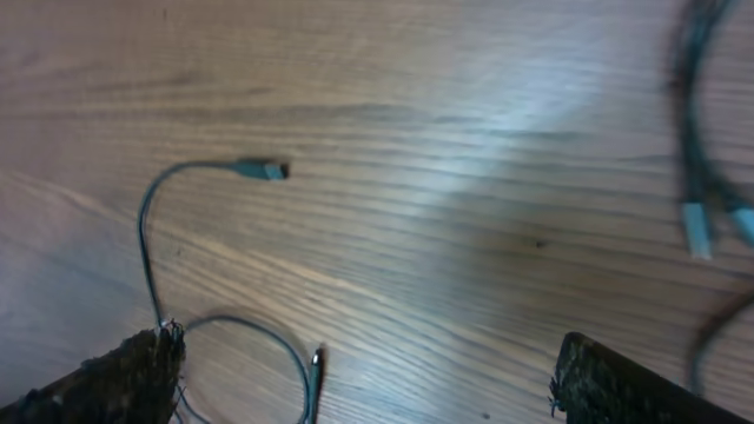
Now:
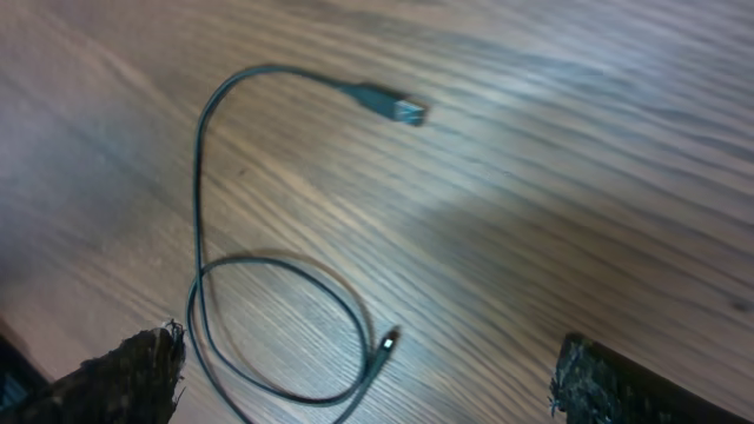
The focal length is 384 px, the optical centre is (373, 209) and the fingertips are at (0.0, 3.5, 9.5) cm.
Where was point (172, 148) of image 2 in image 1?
[125, 250]
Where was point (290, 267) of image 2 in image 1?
[231, 319]
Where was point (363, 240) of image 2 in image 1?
[277, 279]
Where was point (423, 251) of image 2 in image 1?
[320, 274]
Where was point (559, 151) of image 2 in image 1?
[382, 167]
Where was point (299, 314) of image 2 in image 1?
[249, 358]
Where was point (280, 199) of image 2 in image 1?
[210, 265]
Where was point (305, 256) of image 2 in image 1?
[240, 306]
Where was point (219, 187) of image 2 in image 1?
[166, 270]
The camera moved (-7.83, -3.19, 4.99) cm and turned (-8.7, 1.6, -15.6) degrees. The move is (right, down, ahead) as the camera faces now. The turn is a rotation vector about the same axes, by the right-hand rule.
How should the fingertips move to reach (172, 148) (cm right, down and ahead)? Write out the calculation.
Match in image 1: (125, 250)
Lens distortion: small
Without the rotation = (125, 250) rotated by (8.7, -1.6, 15.6) degrees = (113, 121)
Parallax in x = 113 - 172 = -59 px
Pixels from centre = 113 - 373 = -260 px
Depth = (focal length × move right - pixels from centre × move ahead) / parallax = (384 × (-7.83) - (-260) × 4.99) / (-59) = (-3006.72 - (-1297.4)) / (-59) = -1709.32 / (-59) = 29.0 cm
Right of the camera = (x - centre x) × depth / focal length = (172 - 373) × 29.0 / 384 = -15.2 cm
Down from the camera = (y - centre y) × depth / focal length = (148 - 209) × 29.0 / 384 = -4.6 cm
Offset = (right, down, depth) - fingertips = (-15.2, -4.6, 29.0) - (0.0, 3.5, 9.5) = (-15.2, -8.1, 19.5) cm
Would the fingertips close on that exact spot? no
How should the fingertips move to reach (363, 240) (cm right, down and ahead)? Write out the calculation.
Match in image 1: (277, 279)
Lens distortion: small
Without the rotation = (277, 279) rotated by (8.7, -1.6, 15.6) degrees = (259, 191)
Parallax in x = 259 - 363 = -104 px
Pixels from centre = 259 - 373 = -114 px
Depth = (focal length × move right - pixels from centre × move ahead) / parallax = (384 × (-7.83) - (-114) × 4.99) / (-104) = (-3006.72 - (-568.86)) / (-104) = -2437.86 / (-104) = 23.4 cm
Right of the camera = (x - centre x) × depth / focal length = (363 - 373) × 23.4 / 384 = -0.6 cm
Down from the camera = (y - centre y) × depth / focal length = (240 - 209) × 23.4 / 384 = 1.9 cm
Offset = (right, down, depth) - fingertips = (-0.6, 1.9, 23.4) - (0.0, 3.5, 9.5) = (-0.6, -1.6, 13.9) cm
Would the fingertips close on that exact spot? no
